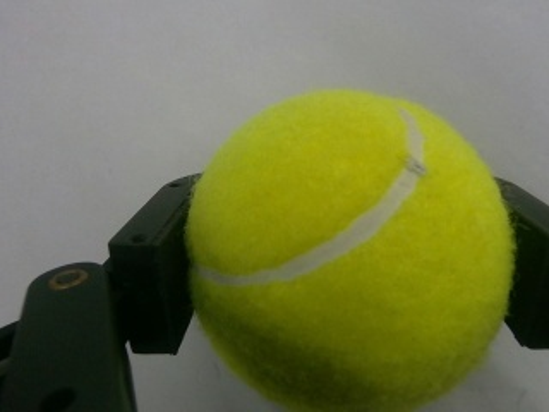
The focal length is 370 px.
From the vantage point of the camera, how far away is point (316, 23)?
0.447ft

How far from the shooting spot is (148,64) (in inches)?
5.53

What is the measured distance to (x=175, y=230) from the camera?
80 mm

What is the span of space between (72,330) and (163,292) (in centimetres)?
1.7

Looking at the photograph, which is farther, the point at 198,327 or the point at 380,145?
the point at 198,327

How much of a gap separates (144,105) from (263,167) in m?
0.085

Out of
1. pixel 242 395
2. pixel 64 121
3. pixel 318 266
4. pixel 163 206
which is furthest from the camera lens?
pixel 64 121

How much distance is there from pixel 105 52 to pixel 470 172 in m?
0.134

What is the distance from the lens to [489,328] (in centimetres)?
6.5

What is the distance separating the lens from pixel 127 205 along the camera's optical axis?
13.2 cm

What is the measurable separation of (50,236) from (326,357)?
112 mm

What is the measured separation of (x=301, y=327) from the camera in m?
0.062

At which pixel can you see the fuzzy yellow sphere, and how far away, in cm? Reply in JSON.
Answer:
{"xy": [349, 249], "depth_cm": 6.1}

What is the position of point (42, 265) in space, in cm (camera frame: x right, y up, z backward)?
(-7.7, -2.0, -13.1)

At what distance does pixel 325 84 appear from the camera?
13.2 cm

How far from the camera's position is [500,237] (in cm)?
6.8

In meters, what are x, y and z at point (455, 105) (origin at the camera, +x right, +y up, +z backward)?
(0.064, 0.035, -0.125)

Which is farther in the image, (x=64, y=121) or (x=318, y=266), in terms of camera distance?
(x=64, y=121)
